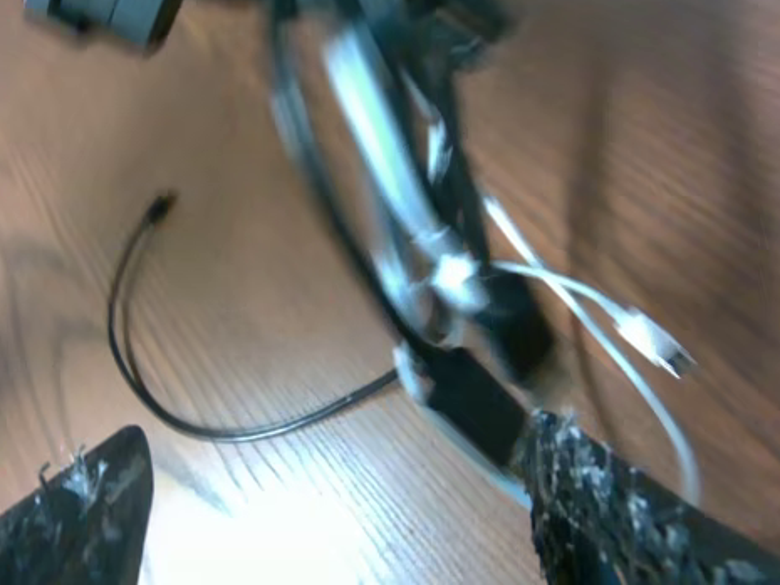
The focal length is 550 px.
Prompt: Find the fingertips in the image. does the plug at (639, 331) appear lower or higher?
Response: Higher.

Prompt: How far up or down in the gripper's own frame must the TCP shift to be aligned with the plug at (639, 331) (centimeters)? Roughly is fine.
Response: Down by 5 cm.

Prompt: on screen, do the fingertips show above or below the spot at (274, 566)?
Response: Above.

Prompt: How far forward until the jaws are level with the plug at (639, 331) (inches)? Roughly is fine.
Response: 6 in.

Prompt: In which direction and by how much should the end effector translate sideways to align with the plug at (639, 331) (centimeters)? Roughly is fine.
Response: Right by 14 cm.

